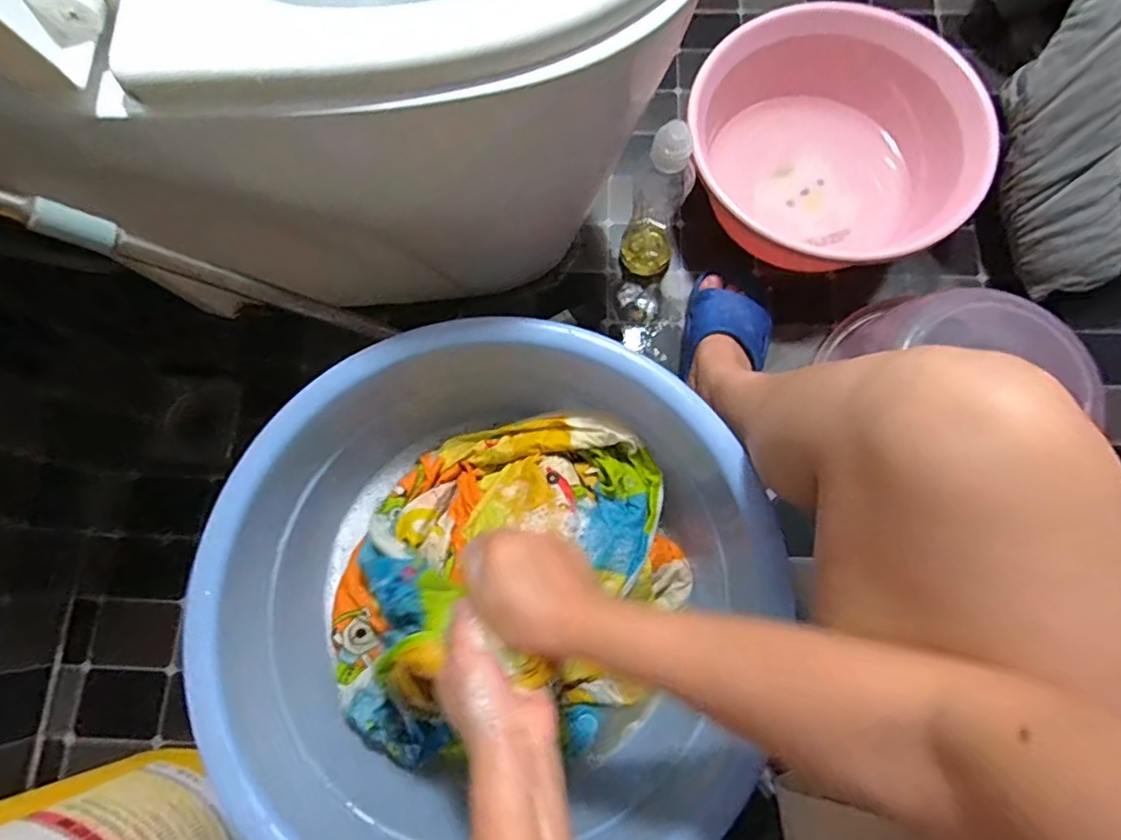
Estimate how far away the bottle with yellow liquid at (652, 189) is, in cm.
67.9
